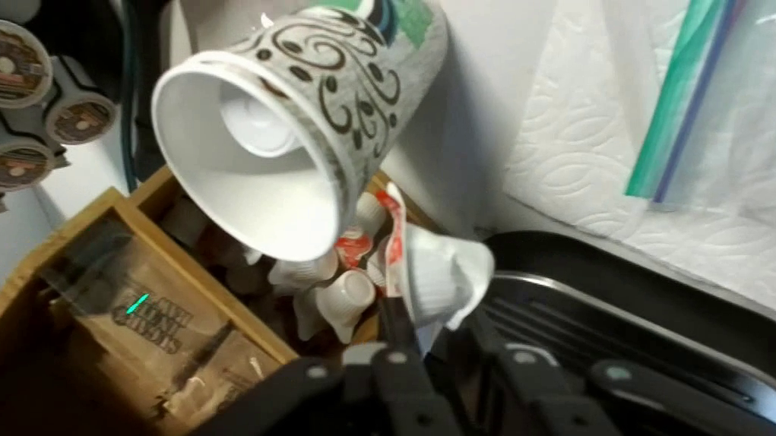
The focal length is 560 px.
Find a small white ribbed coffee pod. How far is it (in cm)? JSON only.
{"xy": [346, 297], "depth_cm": 36.0}
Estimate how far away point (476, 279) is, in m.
0.154
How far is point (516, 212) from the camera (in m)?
0.310
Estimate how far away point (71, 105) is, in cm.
38.5
